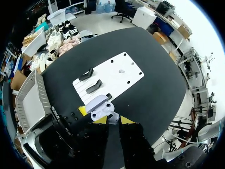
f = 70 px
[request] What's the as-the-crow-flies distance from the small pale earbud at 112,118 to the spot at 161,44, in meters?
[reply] It comes to 2.368 meters.
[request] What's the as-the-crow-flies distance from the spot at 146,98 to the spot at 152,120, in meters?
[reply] It comes to 0.118 meters.
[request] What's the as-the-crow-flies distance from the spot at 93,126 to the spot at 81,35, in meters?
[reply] It comes to 1.733 meters.
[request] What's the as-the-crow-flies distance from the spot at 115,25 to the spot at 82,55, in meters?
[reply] It comes to 1.880 meters.
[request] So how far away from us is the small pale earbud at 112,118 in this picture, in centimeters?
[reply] About 11.2 centimeters.
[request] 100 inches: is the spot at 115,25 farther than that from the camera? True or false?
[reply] false
